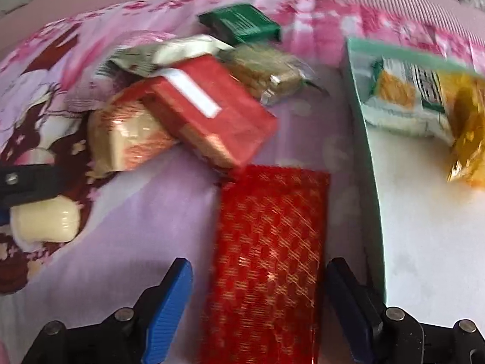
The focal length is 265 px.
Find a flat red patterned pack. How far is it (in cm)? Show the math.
Pixel: (270, 234)
Edges: (209, 279), (320, 282)
Apparent size = sqrt((320 - 209)^2 + (282 - 279)^2) = 111 px
Actual size ≈ 5.2 cm
Distance = focal length * actual size / apparent size = 265 * 5.2 / 111 = 12.4 cm
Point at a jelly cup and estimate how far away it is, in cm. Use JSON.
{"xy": [45, 221], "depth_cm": 11.6}
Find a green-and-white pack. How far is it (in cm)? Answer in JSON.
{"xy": [404, 96], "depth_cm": 14.0}
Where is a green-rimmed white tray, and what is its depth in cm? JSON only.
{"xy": [365, 165], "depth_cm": 13.4}
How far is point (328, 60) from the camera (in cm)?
19.4
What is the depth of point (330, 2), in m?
0.25
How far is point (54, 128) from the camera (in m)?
0.17
